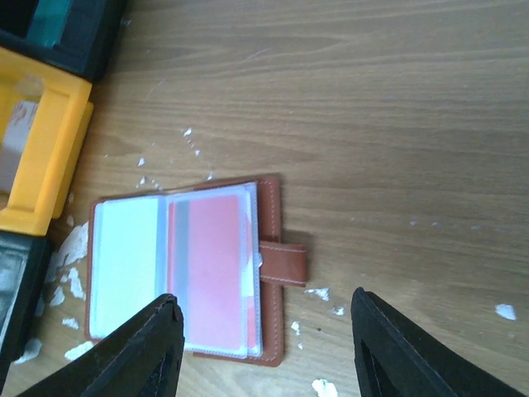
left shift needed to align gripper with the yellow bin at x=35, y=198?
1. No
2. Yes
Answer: 2.
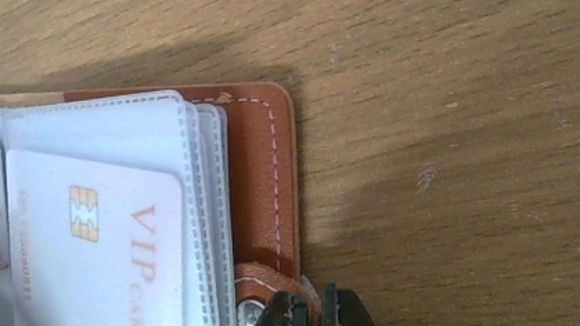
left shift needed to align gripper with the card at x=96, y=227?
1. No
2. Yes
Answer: 2.
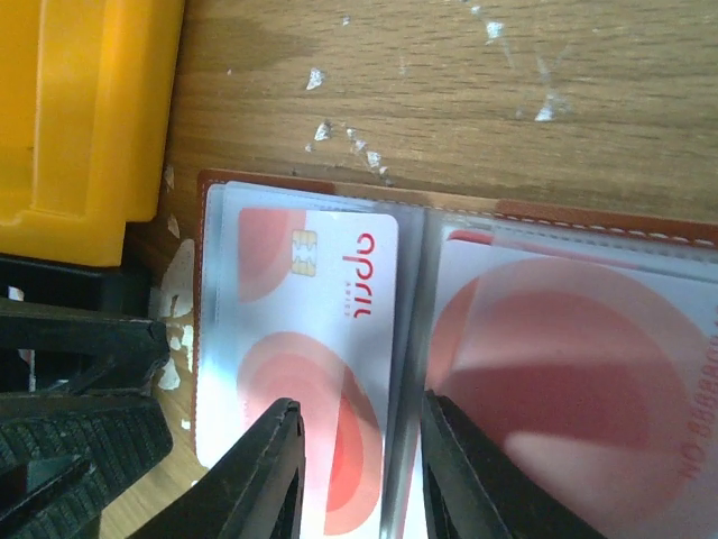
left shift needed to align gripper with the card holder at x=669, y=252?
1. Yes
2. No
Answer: 2.
